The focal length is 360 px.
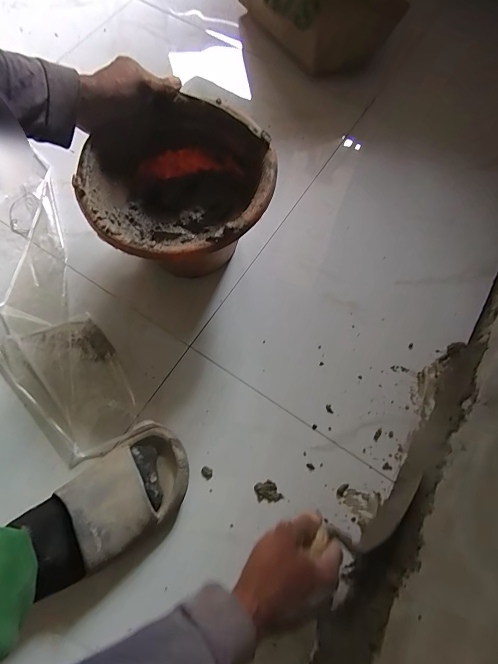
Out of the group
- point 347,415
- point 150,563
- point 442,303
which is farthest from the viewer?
point 442,303

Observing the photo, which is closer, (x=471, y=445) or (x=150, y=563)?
(x=471, y=445)

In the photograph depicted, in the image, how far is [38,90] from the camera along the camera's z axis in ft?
1.290

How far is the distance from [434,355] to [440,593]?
33.3cm

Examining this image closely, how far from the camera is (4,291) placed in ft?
1.901

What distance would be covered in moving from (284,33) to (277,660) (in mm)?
1036

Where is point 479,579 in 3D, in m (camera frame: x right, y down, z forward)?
(0.192, 0.206, 0.296)

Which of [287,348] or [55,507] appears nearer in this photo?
[55,507]

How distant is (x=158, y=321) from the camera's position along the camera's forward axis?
0.572 m

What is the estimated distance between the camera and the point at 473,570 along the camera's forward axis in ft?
1.005

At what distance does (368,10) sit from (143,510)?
0.849m

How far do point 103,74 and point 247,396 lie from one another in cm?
46.1

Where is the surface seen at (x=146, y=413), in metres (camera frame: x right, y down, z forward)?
(-0.148, 0.117, 0.514)

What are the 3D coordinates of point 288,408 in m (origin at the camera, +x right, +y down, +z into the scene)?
(0.058, 0.113, 0.526)

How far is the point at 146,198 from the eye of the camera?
24.08 inches

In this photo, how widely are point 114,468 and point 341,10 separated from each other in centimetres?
84.9

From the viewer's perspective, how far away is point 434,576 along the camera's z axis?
0.346 meters

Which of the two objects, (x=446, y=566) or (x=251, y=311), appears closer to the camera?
(x=446, y=566)

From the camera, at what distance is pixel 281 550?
0.369 metres

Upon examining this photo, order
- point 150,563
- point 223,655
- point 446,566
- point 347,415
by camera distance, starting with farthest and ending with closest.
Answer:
1. point 347,415
2. point 150,563
3. point 446,566
4. point 223,655

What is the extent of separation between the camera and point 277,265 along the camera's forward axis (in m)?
0.593

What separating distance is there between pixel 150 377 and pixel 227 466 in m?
0.171

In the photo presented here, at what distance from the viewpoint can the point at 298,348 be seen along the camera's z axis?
1.831 feet
